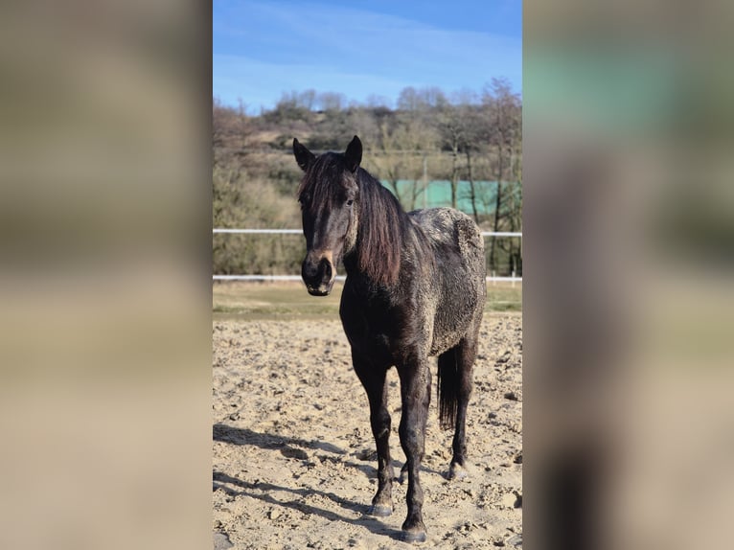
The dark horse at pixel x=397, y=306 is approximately 0.65 meters in width.
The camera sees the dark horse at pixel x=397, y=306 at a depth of 4.31 meters.
